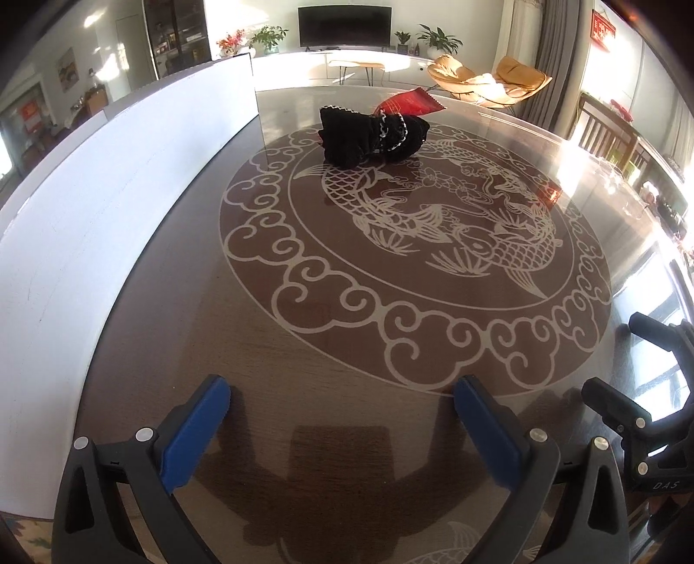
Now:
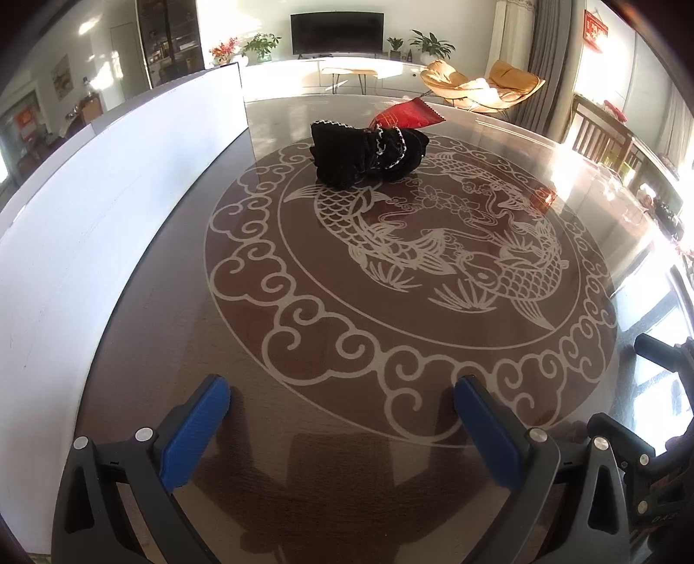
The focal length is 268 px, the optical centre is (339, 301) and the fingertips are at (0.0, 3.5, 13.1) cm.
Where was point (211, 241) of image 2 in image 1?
[225, 212]
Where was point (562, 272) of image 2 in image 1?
[555, 249]
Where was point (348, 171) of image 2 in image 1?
[353, 151]
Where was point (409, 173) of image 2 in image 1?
[410, 155]
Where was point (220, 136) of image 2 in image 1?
[233, 121]
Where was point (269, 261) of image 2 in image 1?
[279, 228]
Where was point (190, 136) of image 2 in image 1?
[203, 121]
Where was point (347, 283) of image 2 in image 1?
[351, 247]
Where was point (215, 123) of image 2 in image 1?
[227, 109]
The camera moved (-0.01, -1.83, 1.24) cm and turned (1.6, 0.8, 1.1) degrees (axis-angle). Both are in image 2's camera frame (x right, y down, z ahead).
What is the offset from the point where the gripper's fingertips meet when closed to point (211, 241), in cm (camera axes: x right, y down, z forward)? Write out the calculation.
Match in image 1: (225, 212)
Lens distortion: too large to triangulate
Depth by eye ≈ 16.6 cm
Right of the camera ≈ -8.9 cm
Down from the camera ≈ -4.1 cm
From the fingertips = (right, down, depth) - fingertips = (-8.9, -4.1, 16.6) - (0.0, 3.5, 13.1) = (-8.9, -7.6, 3.5) cm
Is that point where the fingertips would close? no
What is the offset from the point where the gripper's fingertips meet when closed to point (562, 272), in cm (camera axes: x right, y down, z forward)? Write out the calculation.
Match in image 1: (555, 249)
Lens distortion: too large to triangulate
Depth by eye ≈ 15.3 cm
Right of the camera ≈ 17.2 cm
Down from the camera ≈ -2.2 cm
From the fingertips = (right, down, depth) - fingertips = (17.2, -2.2, 15.3) - (0.0, 3.5, 13.1) = (17.2, -5.7, 2.2) cm
Is that point where the fingertips would close? no
